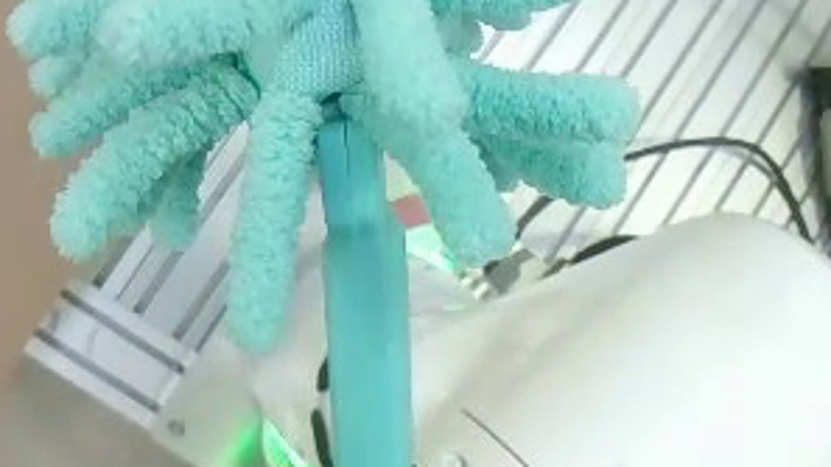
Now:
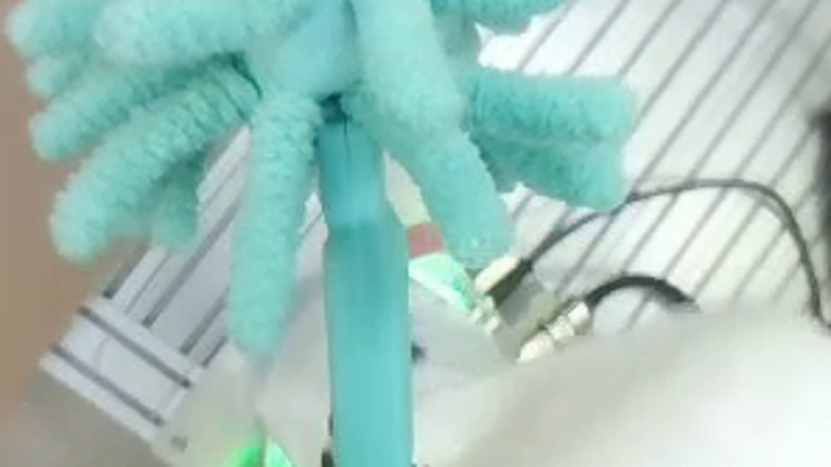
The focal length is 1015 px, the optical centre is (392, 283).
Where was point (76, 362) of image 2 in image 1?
[68, 351]
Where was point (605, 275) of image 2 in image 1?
[595, 238]
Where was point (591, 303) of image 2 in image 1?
[579, 262]
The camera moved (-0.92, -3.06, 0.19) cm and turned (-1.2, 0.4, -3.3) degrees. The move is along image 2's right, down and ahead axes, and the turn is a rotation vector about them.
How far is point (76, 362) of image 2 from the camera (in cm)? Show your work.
Same point in image 1: (68, 351)
Lens distortion: too large to triangulate
Depth by eye ~ 61.9 cm
